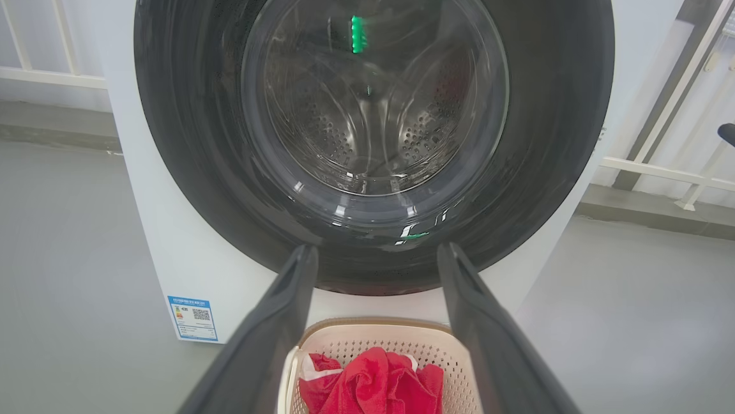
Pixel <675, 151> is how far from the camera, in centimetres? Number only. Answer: 127.9
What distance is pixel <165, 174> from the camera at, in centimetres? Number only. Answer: 37.1
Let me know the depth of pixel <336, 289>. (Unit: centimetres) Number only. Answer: 42.3
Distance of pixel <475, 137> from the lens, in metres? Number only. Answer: 0.359
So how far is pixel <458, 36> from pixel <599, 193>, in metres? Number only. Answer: 1.376
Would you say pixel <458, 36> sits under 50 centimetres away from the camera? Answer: yes
